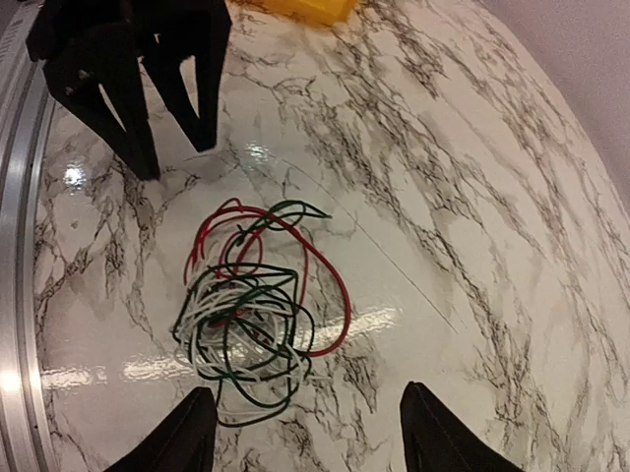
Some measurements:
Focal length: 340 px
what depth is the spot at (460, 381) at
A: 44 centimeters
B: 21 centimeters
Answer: B
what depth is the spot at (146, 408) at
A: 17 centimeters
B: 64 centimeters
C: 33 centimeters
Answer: A
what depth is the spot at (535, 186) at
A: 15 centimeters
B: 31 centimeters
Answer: B
